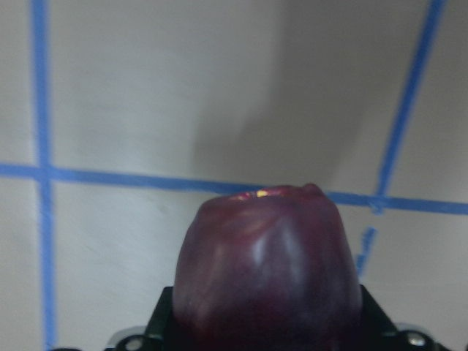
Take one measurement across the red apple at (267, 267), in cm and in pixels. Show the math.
Actual size ≈ 7.9 cm
Opposite edges: (177, 267), (354, 267)
Size in the image = 354 - 177 = 177 px
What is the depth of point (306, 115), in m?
0.227
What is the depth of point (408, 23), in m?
0.212
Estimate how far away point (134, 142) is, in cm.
22.4
